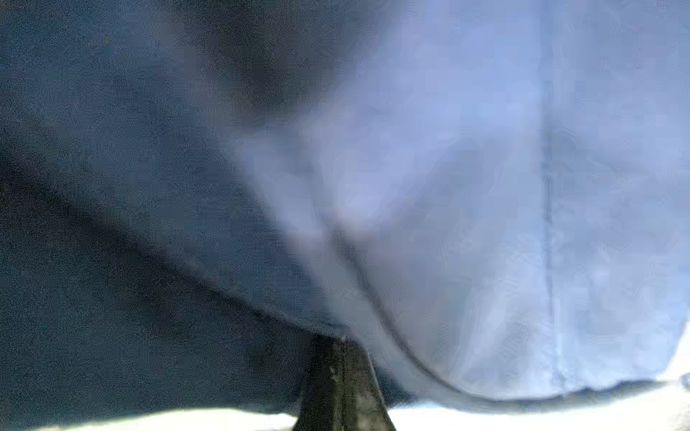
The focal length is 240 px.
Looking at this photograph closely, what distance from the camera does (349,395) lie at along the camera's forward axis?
0.067 metres

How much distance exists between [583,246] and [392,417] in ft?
0.356

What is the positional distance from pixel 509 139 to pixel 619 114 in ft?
0.082

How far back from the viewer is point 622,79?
55 mm

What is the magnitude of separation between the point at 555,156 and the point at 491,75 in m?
0.028

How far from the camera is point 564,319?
0.080 metres

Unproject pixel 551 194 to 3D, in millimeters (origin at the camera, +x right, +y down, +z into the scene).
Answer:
(57, -3, 67)

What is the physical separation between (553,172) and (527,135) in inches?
0.52

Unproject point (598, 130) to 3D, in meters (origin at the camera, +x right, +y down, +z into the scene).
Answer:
(0.064, -0.018, 0.060)

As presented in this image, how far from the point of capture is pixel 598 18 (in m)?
0.051

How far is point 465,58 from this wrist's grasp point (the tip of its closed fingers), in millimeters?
96

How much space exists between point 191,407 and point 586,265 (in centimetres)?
12.7

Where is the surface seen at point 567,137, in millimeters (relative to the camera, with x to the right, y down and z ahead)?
(57, -17, 61)

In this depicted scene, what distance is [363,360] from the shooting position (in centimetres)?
7.8

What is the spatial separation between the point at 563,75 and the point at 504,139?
1.7 cm

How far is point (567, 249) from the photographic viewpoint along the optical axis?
0.237 ft

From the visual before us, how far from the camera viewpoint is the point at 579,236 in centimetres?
7.1

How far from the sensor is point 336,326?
0.285 feet

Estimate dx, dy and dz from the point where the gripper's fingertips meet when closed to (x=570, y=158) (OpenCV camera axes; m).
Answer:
(0.060, -0.063, -0.031)

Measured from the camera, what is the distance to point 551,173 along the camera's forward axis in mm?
65
